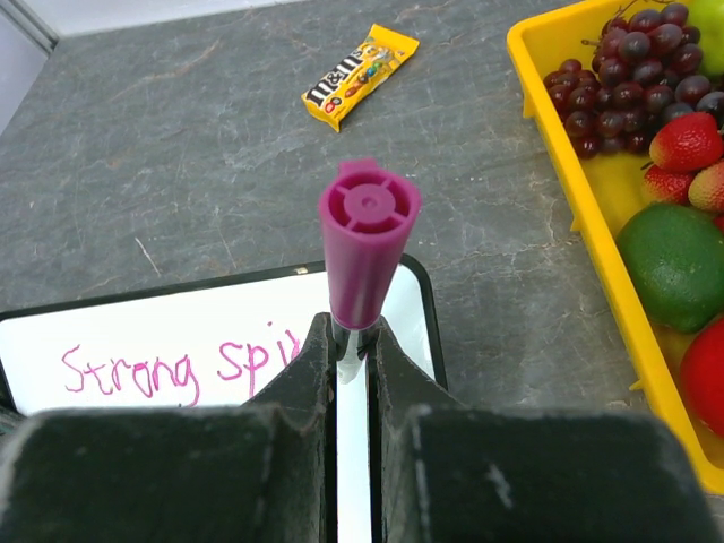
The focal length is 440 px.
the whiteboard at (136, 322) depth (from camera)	0.268 meters
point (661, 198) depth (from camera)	0.320 meters
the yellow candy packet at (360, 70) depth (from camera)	0.473 meters
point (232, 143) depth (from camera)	0.511 meters
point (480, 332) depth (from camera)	0.342 meters
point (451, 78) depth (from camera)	0.460 meters
